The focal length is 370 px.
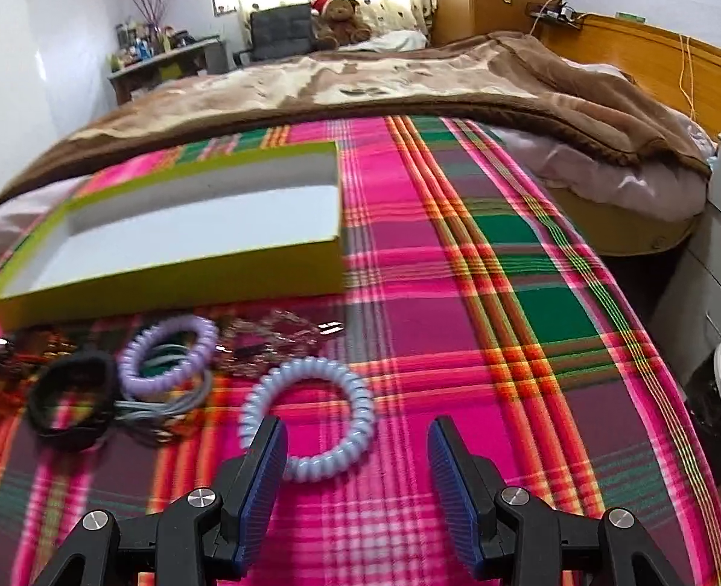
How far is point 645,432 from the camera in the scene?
118mm

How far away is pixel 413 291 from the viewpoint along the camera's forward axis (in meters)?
0.19

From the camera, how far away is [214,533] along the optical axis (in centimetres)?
6.3

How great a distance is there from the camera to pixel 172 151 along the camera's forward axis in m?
0.42

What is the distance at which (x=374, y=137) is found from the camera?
36.9 cm

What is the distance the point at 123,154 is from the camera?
54.6cm

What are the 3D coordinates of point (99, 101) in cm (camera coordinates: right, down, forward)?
(-162.4, -128.0, 169.4)

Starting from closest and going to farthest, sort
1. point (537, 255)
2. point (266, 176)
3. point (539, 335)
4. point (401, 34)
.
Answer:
1. point (539, 335)
2. point (537, 255)
3. point (266, 176)
4. point (401, 34)

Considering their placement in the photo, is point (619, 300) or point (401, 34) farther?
point (401, 34)

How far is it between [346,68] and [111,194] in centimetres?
124.1

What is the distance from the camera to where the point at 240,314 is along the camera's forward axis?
0.600 feet

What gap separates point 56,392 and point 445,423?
0.20 meters

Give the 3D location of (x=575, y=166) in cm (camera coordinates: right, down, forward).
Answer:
(37.0, -22.8, 54.1)

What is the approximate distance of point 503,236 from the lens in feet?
0.73

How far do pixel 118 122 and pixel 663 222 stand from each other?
133.4 cm

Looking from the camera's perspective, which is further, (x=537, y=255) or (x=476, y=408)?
(x=537, y=255)

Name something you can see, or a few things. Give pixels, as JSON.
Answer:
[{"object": "pale blue coil bracelet", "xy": [308, 417]}, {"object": "purple coil bracelet", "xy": [171, 356]}]

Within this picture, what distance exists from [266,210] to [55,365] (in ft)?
0.58
